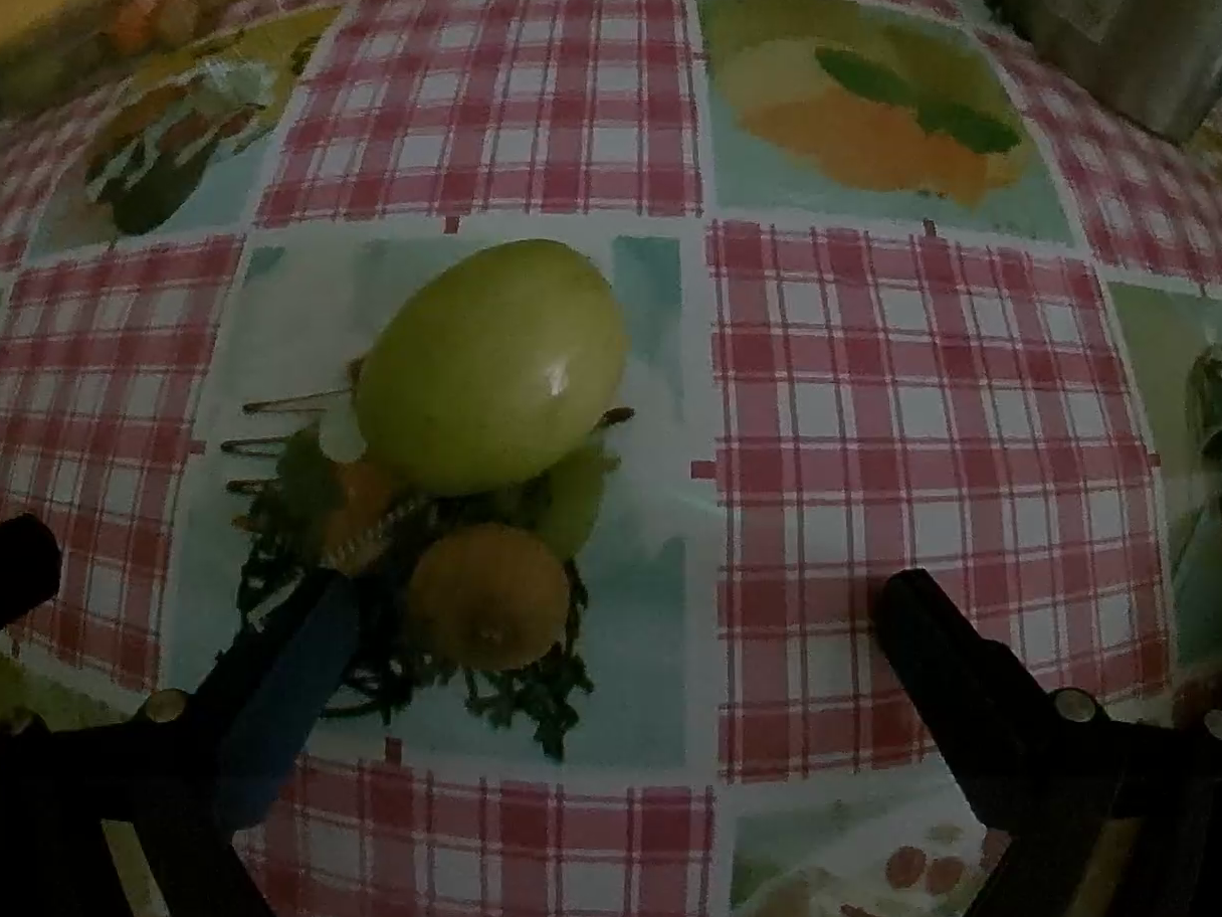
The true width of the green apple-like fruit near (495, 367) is 0.050 m.
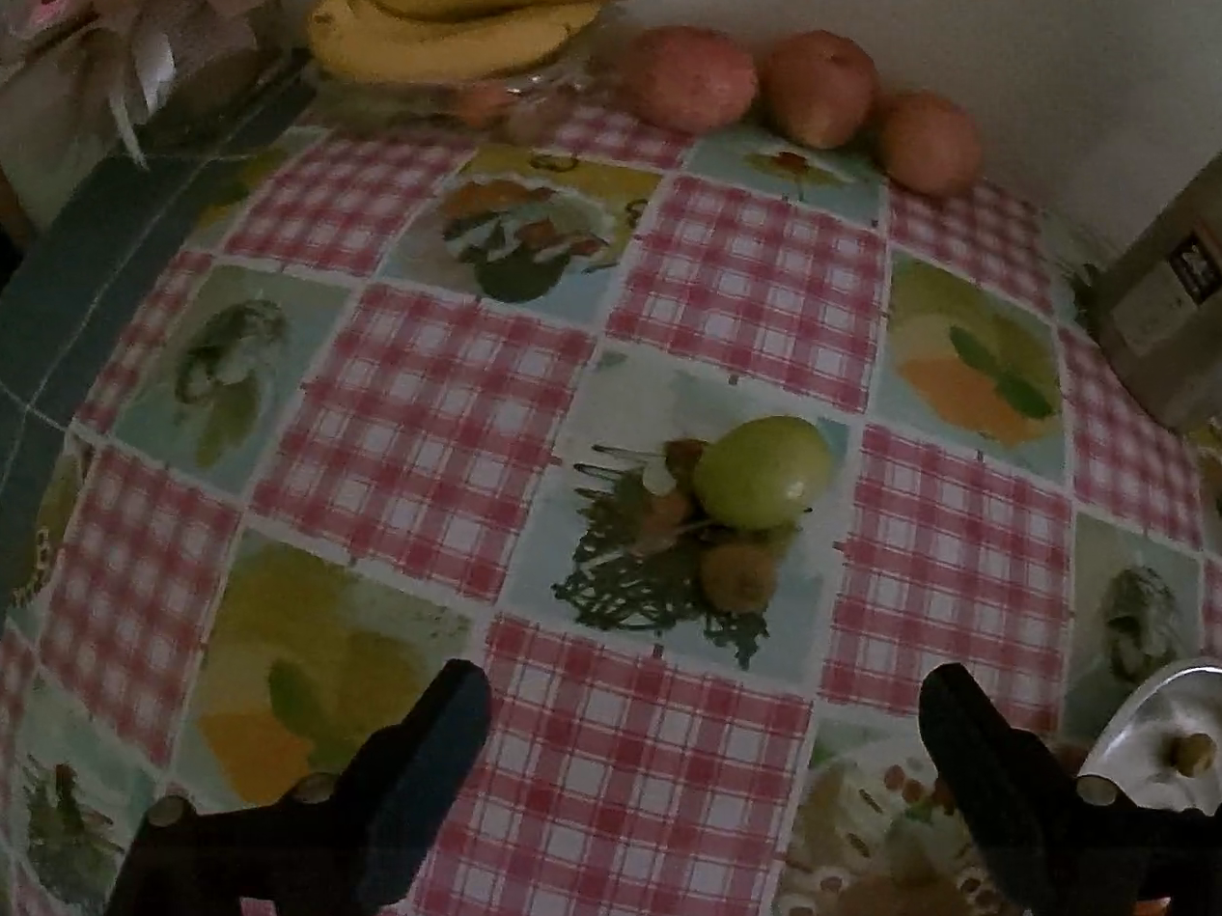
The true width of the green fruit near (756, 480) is 0.050 m.
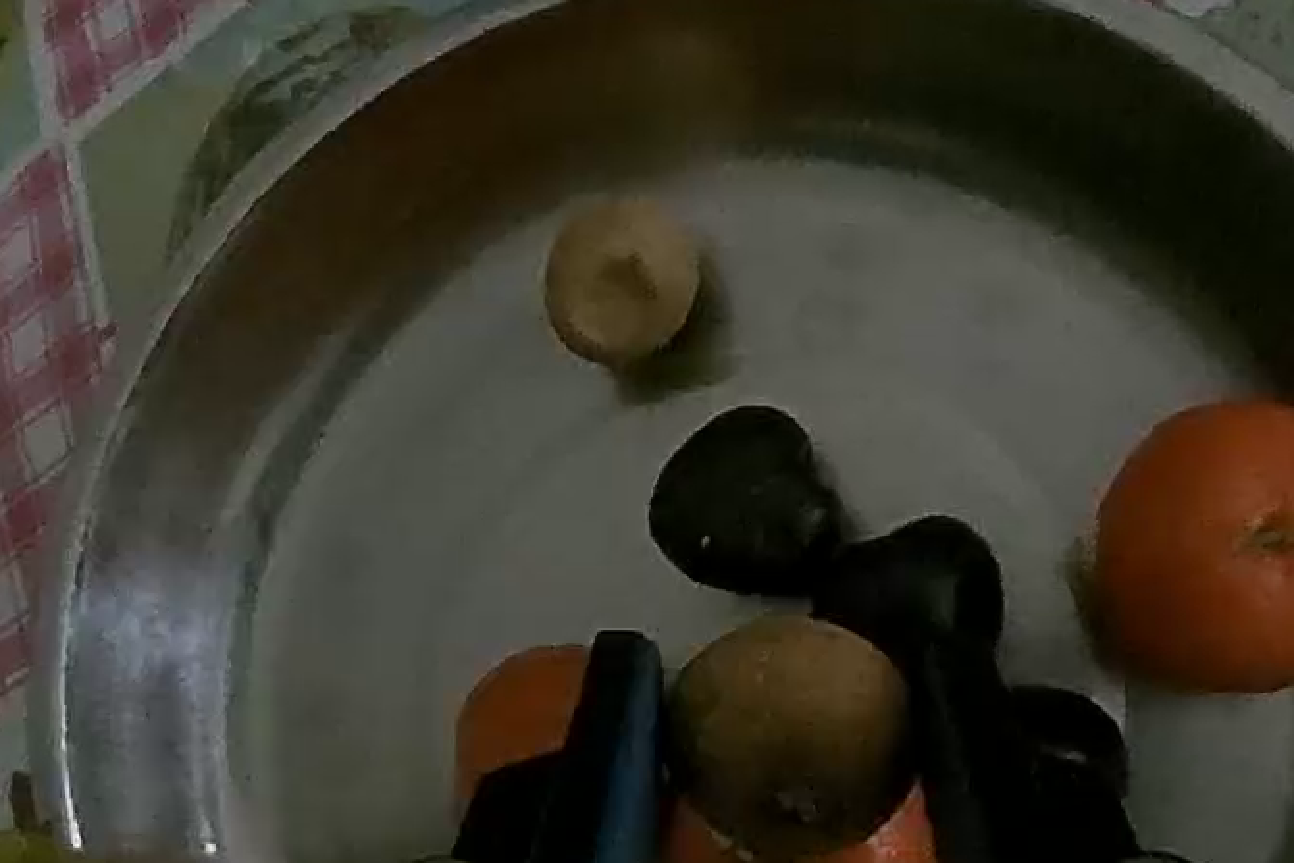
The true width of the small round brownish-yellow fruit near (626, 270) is 0.025 m.
